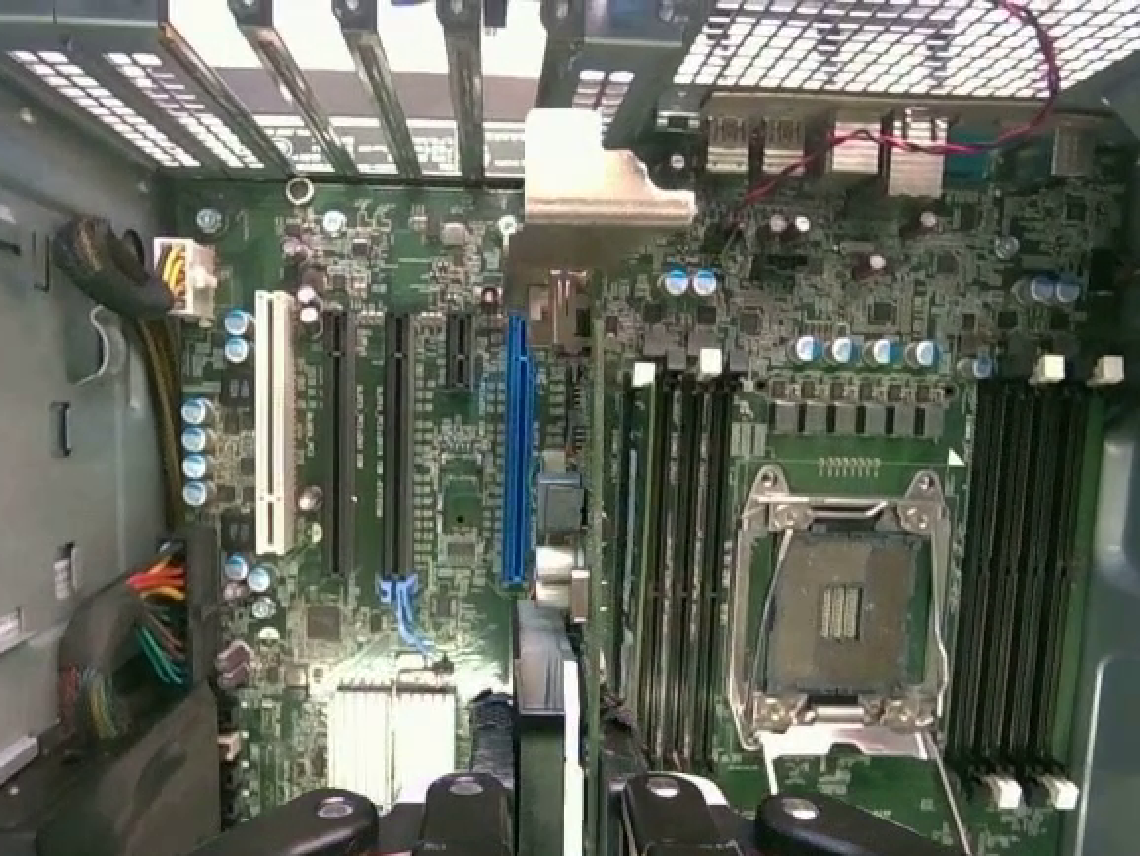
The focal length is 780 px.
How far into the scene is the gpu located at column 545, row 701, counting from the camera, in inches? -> The depth is 5.2 in.
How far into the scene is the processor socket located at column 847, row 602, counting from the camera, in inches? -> The depth is 10.8 in.
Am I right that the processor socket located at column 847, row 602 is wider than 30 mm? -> Yes
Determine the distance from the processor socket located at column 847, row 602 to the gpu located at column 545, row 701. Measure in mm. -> It comes to 182 mm.
